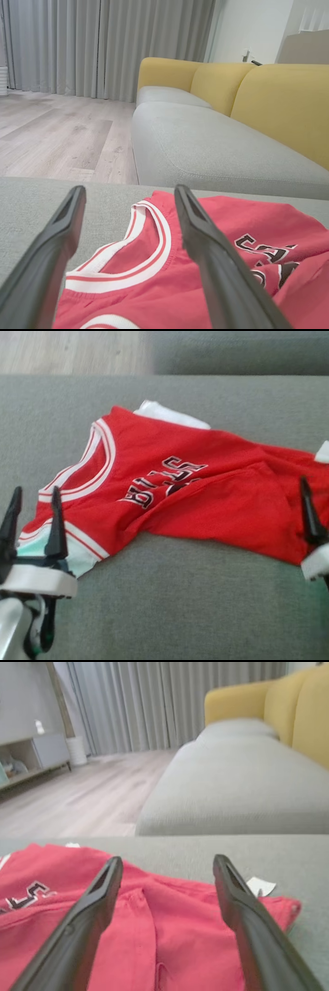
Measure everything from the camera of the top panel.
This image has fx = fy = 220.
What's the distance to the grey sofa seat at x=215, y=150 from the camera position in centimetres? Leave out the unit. 70.8
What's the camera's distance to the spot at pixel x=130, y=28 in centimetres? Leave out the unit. 318.0
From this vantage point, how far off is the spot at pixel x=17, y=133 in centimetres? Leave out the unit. 153.9
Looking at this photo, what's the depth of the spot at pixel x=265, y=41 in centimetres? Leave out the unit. 192.0
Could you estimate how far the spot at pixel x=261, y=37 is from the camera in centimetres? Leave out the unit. 199.1
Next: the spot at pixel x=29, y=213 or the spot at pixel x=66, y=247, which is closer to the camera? spot at pixel x=66, y=247
